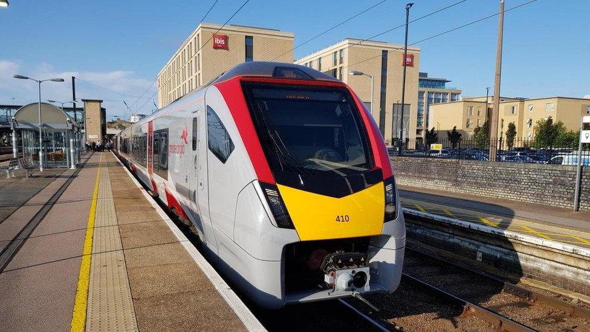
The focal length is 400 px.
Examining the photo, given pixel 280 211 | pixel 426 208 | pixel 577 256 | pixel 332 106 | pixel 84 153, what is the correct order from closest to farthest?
pixel 280 211 < pixel 332 106 < pixel 577 256 < pixel 426 208 < pixel 84 153

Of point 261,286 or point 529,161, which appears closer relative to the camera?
point 261,286

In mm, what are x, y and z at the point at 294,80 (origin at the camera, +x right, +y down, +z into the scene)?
(-4, -1191, 5520)

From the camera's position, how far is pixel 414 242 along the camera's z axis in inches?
402

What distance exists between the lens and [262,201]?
13.9ft

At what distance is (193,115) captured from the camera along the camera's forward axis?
251 inches

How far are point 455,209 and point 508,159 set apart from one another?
654 centimetres

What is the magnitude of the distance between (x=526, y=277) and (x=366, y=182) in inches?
199

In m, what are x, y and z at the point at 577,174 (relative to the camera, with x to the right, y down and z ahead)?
(8.60, 0.26, 12.10)

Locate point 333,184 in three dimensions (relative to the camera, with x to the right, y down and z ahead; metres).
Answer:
(0.44, 0.21, 4.52)

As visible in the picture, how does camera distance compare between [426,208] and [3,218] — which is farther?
[426,208]

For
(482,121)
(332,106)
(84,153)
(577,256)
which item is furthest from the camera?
(482,121)

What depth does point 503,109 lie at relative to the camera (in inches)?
2377

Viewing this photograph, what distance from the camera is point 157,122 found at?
34.9 ft

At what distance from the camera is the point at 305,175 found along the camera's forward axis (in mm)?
4535

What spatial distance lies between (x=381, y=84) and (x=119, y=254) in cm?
6271

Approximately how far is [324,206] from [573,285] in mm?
5419

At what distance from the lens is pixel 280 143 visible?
16.0 ft

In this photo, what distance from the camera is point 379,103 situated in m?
64.2

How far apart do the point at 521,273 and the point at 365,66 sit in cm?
5765

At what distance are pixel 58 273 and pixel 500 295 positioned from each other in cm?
693

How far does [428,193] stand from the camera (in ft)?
57.7

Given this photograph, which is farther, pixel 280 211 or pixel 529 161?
pixel 529 161
